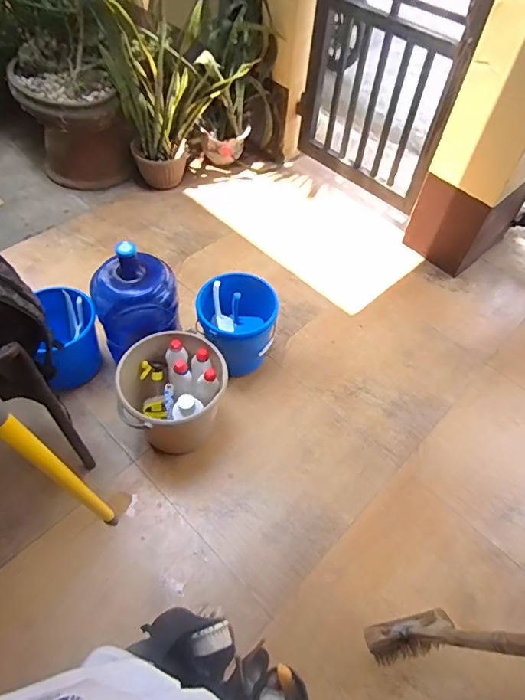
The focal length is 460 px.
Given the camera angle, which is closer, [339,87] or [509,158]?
[509,158]

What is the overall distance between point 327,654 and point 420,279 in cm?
150.0

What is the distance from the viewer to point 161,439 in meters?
1.467

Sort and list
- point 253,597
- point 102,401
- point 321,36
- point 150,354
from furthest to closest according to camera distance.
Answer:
point 321,36, point 102,401, point 150,354, point 253,597

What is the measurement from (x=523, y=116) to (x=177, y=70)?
1340 mm

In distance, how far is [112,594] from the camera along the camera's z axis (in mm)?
1223

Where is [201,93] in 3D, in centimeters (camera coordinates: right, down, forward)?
(-26.1, -110.0, 196.2)

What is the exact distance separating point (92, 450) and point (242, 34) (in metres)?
1.861

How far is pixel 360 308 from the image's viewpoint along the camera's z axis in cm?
190.7

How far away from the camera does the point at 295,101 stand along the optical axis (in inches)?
88.79

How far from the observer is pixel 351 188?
97.64 inches

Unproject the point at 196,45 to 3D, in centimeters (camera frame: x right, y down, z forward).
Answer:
(-27.7, -127.5, 191.5)

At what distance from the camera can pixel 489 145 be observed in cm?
165.2

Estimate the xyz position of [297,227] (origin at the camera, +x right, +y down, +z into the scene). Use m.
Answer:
(0.169, -0.597, 2.219)

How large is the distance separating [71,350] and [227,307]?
0.509 metres

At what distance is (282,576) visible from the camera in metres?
1.261

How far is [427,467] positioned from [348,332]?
0.581 m

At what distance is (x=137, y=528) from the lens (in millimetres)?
1331

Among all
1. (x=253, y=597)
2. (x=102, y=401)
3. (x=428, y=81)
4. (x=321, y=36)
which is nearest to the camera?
(x=253, y=597)

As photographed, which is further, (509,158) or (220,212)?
(220,212)

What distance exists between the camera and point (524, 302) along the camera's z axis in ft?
6.677

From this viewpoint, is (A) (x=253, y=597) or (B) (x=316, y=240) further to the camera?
(B) (x=316, y=240)

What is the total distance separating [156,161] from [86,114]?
34.4cm
